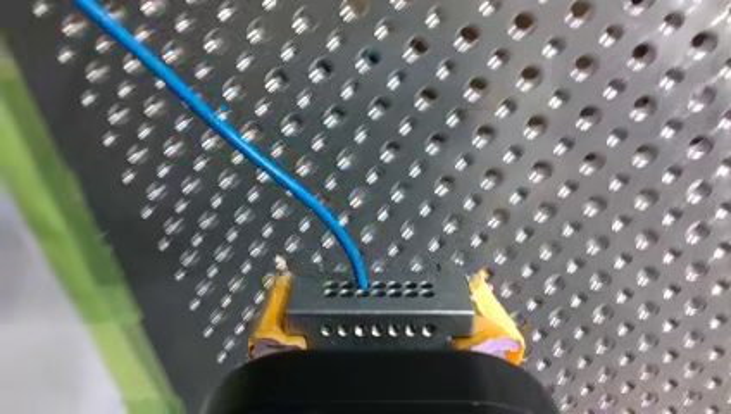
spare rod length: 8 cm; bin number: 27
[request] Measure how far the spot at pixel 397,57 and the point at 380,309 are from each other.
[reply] 4.9 inches.
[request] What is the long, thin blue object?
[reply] A cable or wire
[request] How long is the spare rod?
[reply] 8 cm
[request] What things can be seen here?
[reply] A blue cable, a metal plate full of holes, a grey block with small holes, yellowish pieces beside it, a black rounded object and a green strip.
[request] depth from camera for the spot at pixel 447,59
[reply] 8.0 inches.
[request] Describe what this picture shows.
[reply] A close view of a perforated metal surface, with a blue cable running to a grey part with rows of holes, just above a black rounded shape at the bottom edge.
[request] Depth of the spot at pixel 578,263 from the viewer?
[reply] 9.5 inches.
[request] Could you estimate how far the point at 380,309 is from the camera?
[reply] 4.5 inches.
